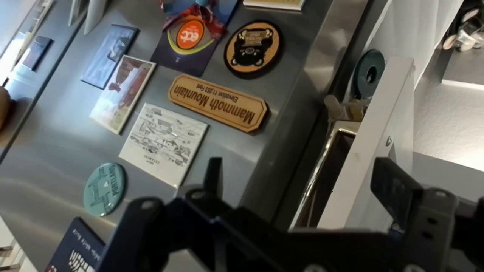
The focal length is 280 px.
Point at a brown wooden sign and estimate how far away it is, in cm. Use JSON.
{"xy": [217, 102], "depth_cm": 25.1}
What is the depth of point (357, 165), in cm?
21.4
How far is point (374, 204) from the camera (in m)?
0.268
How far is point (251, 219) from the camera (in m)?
0.092
